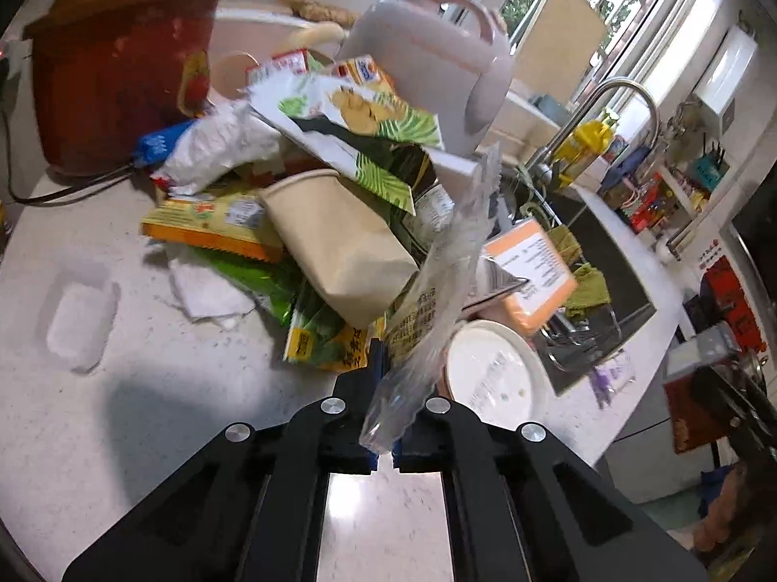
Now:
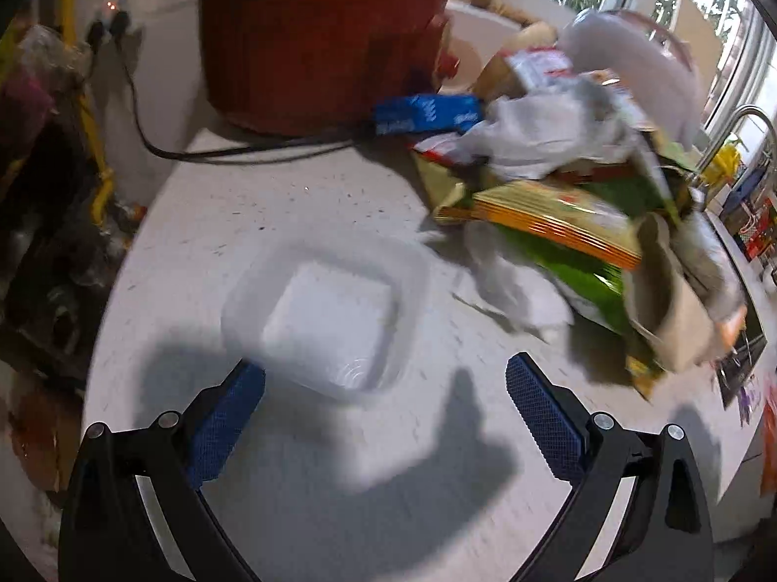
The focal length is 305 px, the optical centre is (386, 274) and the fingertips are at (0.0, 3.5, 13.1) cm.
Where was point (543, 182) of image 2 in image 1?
[200, 194]
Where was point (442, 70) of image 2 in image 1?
[194, 98]
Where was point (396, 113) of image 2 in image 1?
[138, 151]
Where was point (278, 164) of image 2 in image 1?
[79, 202]
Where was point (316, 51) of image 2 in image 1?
[90, 112]
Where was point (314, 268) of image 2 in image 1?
[73, 289]
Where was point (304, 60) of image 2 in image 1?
[84, 121]
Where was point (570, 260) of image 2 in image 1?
[223, 257]
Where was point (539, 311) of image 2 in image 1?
[199, 305]
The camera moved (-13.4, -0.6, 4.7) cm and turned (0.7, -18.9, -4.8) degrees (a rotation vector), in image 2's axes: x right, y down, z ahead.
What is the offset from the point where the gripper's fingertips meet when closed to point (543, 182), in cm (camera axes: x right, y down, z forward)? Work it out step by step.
In image 1: (200, 194)
Lens distortion: too large to triangulate
Depth by eye ≈ 13.7 cm
Right of the camera ≈ 8.1 cm
Down from the camera ≈ -4.8 cm
Offset = (right, down, depth) - fingertips = (8.1, -4.8, 13.7) - (0.0, 3.5, 13.1) = (8.1, -8.3, 0.6) cm
Between the fingers? no
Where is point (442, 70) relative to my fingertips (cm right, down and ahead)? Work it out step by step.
In image 1: (194, 98)
Lens distortion: too large to triangulate
Depth by eye ≈ 19.8 cm
Right of the camera ≈ 4.4 cm
Down from the camera ≈ -16.1 cm
Offset = (right, down, depth) - fingertips = (4.4, -16.1, 19.8) - (0.0, 3.5, 13.1) = (4.4, -19.6, 6.7) cm
Between the fingers? no
